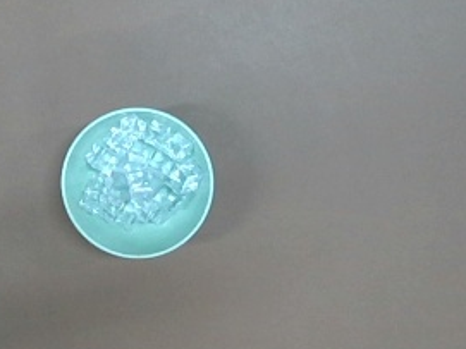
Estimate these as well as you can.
Question: Should the ice be slid right or left to be centred horizontally, assuming the camera doesn't move?
Answer: right

Question: right or left: to end up in the horizontal centre of the frame, which way does the bowl near (81,220) move?
Answer: right

Question: Can you tell me if the ice is narrow enough for a gripper that opens to 70 millimeters?
Answer: no

Question: Is the width of the bowl near (81,220) smaller than 200 millimeters?
Answer: yes

